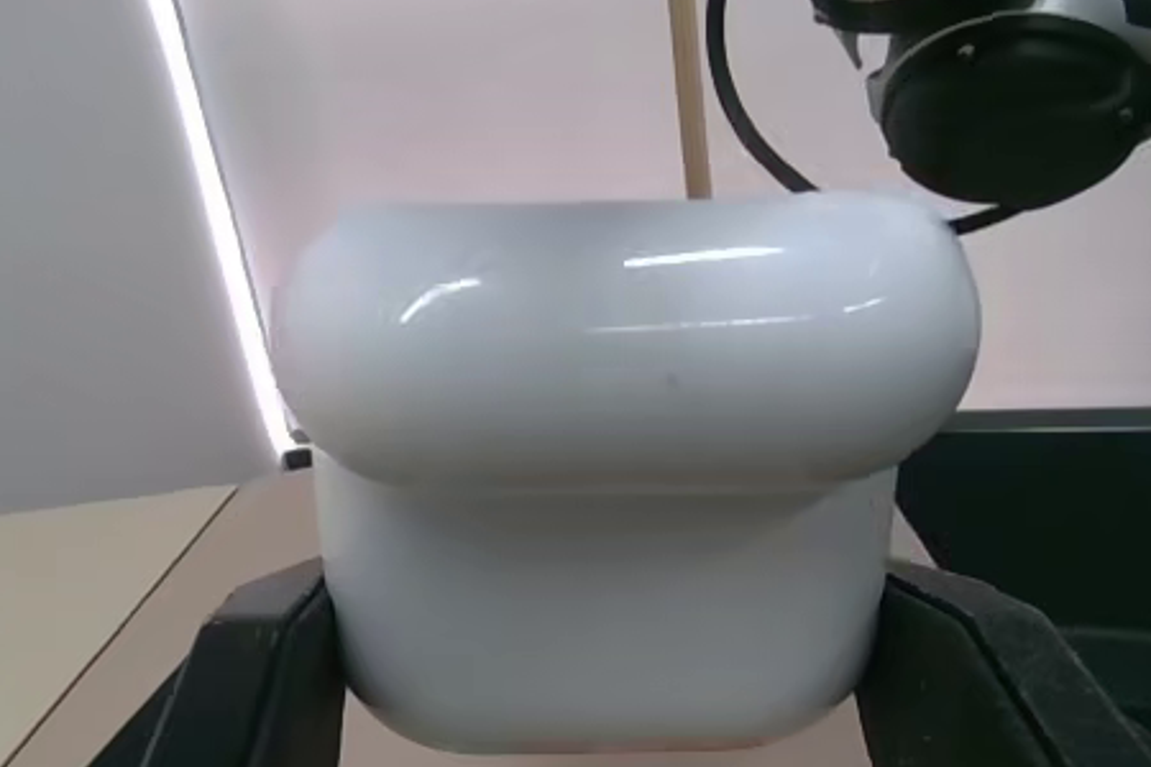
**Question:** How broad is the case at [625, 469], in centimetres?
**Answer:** Width-wise, the case at [625, 469] comes in at 4.8 centimetres.

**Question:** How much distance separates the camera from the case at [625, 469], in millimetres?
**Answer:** Relative to the camera, the case at [625, 469] sits at a depth of 74 millimetres.

